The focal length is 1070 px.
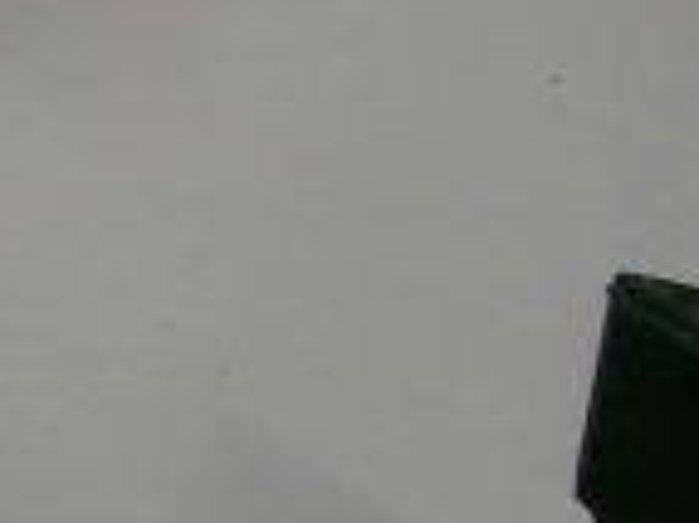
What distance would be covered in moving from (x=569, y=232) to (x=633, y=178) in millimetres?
34

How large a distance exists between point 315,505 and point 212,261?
5.5cm

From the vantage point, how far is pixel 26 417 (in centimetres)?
16.5

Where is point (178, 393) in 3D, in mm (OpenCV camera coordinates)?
(-29, 23, 180)

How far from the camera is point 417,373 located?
203 mm

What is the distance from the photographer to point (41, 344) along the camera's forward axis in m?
0.177

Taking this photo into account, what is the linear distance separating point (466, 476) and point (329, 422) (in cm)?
2.5

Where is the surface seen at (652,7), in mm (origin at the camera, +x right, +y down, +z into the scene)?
(88, -76, 348)

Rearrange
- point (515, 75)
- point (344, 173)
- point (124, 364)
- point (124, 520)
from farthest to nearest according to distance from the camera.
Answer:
point (515, 75) > point (344, 173) > point (124, 364) > point (124, 520)

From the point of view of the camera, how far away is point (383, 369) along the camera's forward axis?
201 millimetres

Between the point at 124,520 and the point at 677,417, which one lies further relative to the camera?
the point at 124,520

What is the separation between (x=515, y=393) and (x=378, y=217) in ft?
0.158

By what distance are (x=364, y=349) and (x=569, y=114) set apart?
0.371 ft

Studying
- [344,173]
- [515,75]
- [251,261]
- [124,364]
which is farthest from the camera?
[515,75]

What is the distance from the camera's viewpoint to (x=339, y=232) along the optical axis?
0.737 ft

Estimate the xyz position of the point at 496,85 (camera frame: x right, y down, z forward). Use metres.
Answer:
(0.035, -0.045, 0.287)

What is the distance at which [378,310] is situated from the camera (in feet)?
0.694

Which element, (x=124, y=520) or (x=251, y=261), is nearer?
(x=124, y=520)

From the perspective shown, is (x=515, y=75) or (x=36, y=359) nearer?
(x=36, y=359)

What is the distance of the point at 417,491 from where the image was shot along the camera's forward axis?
183mm

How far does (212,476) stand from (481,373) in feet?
0.201

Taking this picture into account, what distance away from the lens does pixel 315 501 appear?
174mm

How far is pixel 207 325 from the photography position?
0.193 m
